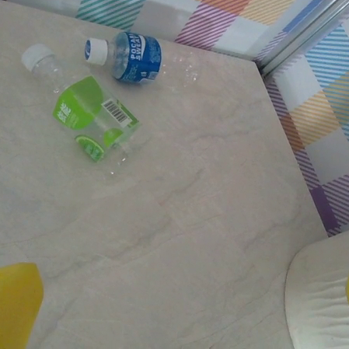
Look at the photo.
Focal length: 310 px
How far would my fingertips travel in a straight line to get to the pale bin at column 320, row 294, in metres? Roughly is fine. About 0.33 m straight-line.
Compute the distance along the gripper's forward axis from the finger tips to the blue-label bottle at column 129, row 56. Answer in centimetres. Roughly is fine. Approximately 33 cm.
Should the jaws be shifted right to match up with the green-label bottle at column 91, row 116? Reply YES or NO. NO
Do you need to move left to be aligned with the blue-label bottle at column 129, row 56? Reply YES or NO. YES
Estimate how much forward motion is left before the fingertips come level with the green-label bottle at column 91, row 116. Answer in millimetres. About 236 mm along the axis.
